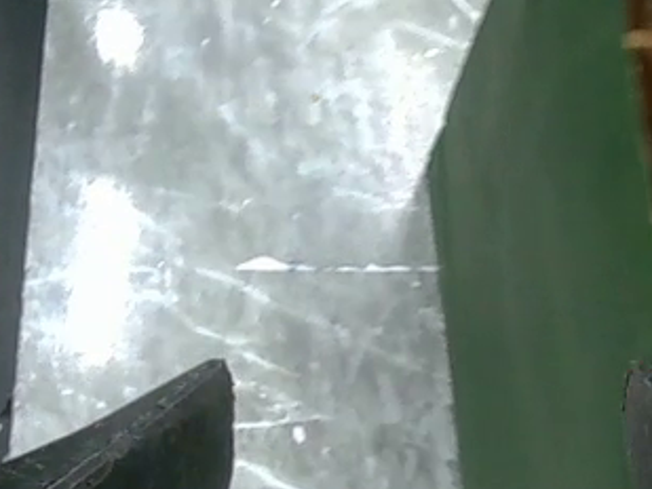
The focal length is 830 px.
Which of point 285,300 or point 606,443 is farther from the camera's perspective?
point 285,300

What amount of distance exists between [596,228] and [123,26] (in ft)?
1.11

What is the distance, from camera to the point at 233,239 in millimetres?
438

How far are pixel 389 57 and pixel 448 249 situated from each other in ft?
0.42

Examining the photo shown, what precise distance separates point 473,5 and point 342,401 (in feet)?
0.78

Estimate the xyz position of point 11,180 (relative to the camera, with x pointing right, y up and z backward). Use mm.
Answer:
(-155, 32, -445)

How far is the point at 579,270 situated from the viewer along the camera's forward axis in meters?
0.21

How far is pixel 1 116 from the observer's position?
1.487 feet

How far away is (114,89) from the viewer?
1.500ft

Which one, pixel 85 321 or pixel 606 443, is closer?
pixel 606 443

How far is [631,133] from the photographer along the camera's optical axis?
0.569ft

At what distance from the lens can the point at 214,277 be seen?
433 millimetres

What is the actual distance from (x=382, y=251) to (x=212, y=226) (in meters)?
0.09

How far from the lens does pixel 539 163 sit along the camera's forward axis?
9.28 inches

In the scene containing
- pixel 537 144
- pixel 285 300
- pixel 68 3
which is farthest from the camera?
pixel 68 3

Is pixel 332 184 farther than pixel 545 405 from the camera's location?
Yes

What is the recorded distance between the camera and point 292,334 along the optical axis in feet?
1.40

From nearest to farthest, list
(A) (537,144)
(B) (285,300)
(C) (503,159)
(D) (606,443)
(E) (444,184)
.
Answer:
(D) (606,443)
(A) (537,144)
(C) (503,159)
(E) (444,184)
(B) (285,300)

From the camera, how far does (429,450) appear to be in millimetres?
413

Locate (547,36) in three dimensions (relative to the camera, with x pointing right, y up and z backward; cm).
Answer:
(5.9, 5.5, -21.7)

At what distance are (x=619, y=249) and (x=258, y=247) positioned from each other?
27.2cm

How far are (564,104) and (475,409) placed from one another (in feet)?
0.62

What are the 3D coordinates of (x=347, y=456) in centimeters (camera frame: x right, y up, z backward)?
(1.1, -10.5, -41.2)
